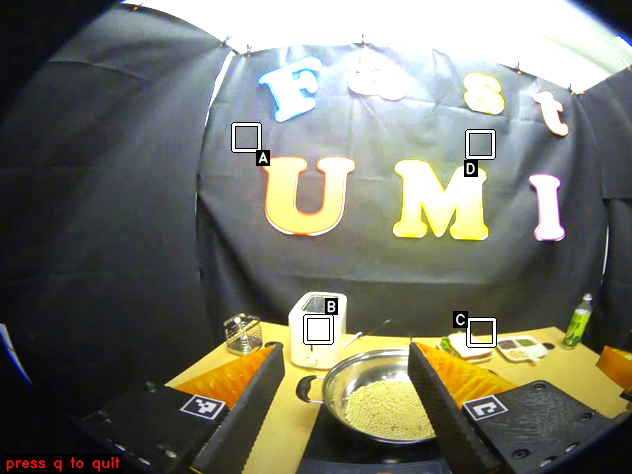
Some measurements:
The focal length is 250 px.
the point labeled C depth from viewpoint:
0.71 m.
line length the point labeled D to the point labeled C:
0.83 m.
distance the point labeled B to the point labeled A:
0.80 m.
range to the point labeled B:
0.51 m.
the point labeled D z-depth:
0.74 m.
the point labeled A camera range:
0.86 m.
